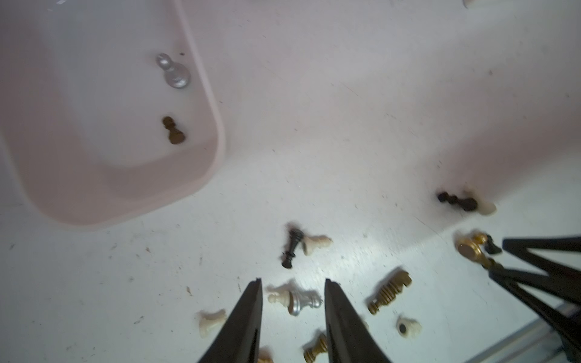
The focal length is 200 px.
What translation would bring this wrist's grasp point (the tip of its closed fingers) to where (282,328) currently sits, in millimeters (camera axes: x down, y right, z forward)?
(117, -11, 145)

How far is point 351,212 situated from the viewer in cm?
25.2

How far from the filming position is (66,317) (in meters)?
0.215

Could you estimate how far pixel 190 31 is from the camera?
0.232m

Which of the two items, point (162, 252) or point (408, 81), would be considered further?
point (408, 81)

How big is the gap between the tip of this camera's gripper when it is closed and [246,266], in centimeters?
15.8

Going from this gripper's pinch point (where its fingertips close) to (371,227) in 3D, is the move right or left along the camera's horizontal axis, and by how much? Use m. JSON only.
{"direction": "right", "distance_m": 0.100}

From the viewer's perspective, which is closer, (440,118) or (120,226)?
(120,226)

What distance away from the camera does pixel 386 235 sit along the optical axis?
0.257 metres

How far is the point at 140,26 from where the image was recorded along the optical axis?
0.224 metres

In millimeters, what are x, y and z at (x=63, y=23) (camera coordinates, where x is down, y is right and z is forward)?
(-153, -242, 214)

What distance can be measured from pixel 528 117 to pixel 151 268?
0.520 meters

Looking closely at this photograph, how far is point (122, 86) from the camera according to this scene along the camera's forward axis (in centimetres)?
22.2

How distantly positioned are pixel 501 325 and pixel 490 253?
0.327 ft

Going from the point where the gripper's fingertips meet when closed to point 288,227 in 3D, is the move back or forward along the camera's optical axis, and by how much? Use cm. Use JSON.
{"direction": "forward", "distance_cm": 14.8}

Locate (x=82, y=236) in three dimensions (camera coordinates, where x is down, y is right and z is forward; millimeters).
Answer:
(59, -224, 218)

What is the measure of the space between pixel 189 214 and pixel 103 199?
0.293ft

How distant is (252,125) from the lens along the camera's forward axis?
239 mm

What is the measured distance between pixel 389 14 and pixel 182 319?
1.404ft

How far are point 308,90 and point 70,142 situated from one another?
260 millimetres

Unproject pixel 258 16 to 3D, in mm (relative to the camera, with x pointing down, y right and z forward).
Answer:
(-181, -40, 242)

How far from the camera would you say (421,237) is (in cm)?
26.3

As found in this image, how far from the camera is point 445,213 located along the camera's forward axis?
26.7 cm

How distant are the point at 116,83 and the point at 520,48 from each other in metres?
0.519

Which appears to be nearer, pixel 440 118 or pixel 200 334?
pixel 200 334
